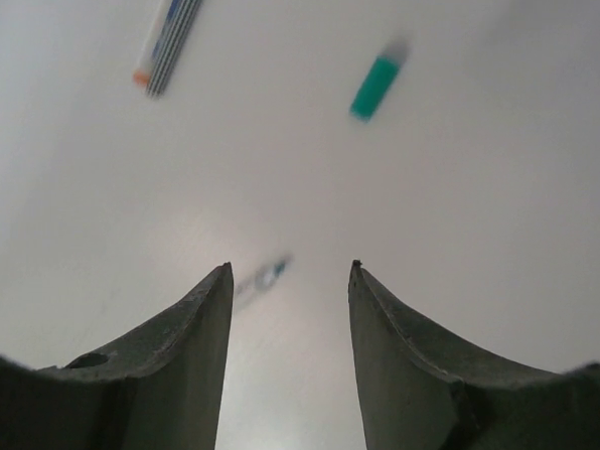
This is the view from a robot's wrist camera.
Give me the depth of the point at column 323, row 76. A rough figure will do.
225 millimetres
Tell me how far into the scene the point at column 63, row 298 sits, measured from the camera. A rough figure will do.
336 millimetres
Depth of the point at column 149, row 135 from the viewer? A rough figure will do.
272 millimetres
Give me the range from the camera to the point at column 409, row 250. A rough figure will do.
231 millimetres
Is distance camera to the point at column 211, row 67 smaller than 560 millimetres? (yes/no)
yes
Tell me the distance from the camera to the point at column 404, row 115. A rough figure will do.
216 millimetres
